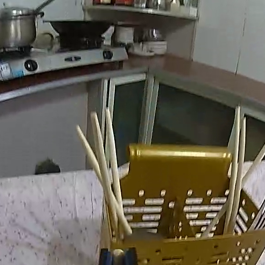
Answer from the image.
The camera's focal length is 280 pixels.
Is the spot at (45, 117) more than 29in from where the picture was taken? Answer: Yes.
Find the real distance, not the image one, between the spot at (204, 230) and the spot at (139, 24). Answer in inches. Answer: It's about 69.5in.
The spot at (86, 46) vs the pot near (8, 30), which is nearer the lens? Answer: The pot near (8, 30), by the look of it.
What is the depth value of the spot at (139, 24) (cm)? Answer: The camera is 185.0cm from the spot at (139, 24).
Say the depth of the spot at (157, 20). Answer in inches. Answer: Approximately 78.1in.
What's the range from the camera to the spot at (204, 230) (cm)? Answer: I'd say 30.8cm.
